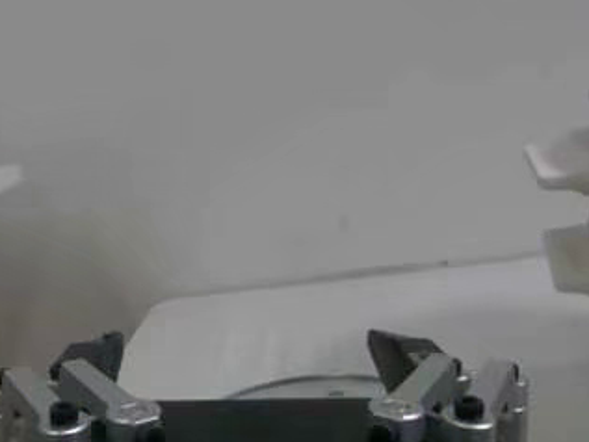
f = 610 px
straight-line distance point (183, 286) to point (10, 47) (centimetres)	36.5
depth reading for point (183, 286) (centimetres)	77.0
estimated depth of point (127, 218) (centimetres)	74.8
